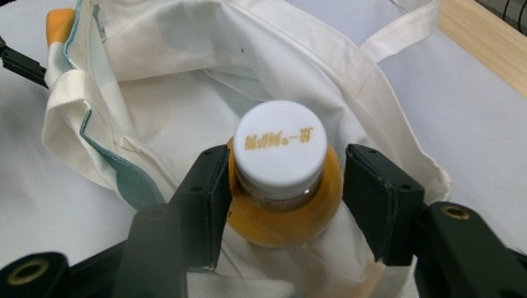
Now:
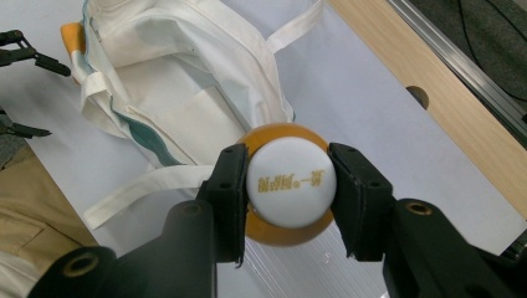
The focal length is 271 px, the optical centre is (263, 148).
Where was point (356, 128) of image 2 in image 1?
[501, 202]
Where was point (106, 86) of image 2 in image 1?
[85, 93]
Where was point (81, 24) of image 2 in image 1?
[75, 8]
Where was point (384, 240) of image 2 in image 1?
on the gripper
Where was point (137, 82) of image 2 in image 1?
[151, 109]
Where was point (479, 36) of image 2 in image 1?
out of view
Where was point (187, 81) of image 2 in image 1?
[223, 111]
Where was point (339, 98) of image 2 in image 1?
[464, 150]
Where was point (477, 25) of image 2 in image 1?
out of view
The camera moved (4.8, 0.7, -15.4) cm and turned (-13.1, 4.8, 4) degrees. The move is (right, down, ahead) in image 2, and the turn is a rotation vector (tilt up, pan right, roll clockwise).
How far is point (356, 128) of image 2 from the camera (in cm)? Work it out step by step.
Same point in image 1: (501, 202)
Lens distortion: small
Corrected for the turn = (501, 202) rotated by (13.1, -4.8, -4) degrees = (462, 123)
Parallax in x = 462 - 356 = 106 px
Pixels from centre = 462 - 263 = 199 px
Depth = (focal length * move right - pixels from centre * move ahead) / parallax = (271 * 4.8 - 199 * (-15.4)) / 106 = (1300.8 - (-3064.6)) / 106 = 4365.4 / 106 = 41.2 cm
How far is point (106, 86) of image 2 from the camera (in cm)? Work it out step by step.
Same point in image 1: (85, 93)
Lens distortion: small
Corrected for the turn = (85, 93) rotated by (13.1, -4.8, -4) degrees = (29, 34)
Parallax in x = 29 - 106 = -77 px
Pixels from centre = 29 - 263 = -234 px
Depth = (focal length * move right - pixels from centre * move ahead) / parallax = (271 * 4.8 - (-234) * (-15.4)) / (-77) = (1300.8 - 3603.6) / (-77) = -2302.8 / (-77) = 29.9 cm
